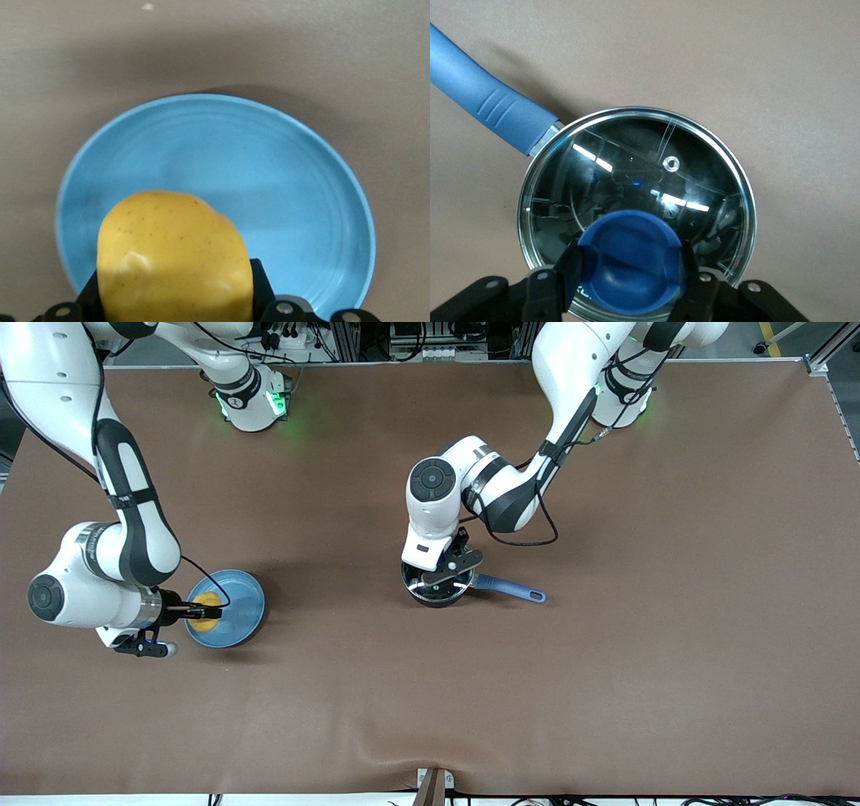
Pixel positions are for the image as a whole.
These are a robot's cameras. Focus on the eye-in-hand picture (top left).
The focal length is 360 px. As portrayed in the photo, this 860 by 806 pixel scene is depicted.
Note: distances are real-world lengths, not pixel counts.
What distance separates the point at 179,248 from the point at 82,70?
146mm

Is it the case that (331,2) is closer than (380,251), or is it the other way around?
(331,2)

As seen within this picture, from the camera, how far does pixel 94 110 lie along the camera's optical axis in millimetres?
226

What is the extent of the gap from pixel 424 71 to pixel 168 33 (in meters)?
0.14

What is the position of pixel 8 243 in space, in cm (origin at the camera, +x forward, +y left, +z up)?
(27.1, 16.0, -6.4)

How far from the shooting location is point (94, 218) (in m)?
0.24

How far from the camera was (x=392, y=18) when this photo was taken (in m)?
0.19

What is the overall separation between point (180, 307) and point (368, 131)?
0.489 feet

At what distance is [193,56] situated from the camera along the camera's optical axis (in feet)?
0.68

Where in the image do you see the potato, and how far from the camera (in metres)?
(174, 277), 0.121 metres

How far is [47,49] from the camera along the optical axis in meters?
0.22

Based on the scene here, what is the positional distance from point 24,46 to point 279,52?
15.9cm

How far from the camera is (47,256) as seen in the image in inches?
10.65

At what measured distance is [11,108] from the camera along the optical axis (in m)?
0.23

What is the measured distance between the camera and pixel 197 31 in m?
0.20

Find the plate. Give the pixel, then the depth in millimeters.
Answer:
[312, 199], 218 millimeters

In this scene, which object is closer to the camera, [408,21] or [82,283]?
[408,21]

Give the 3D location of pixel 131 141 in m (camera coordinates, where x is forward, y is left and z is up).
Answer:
(0.219, 0.052, 0.012)

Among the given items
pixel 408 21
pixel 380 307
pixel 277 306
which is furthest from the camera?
pixel 380 307
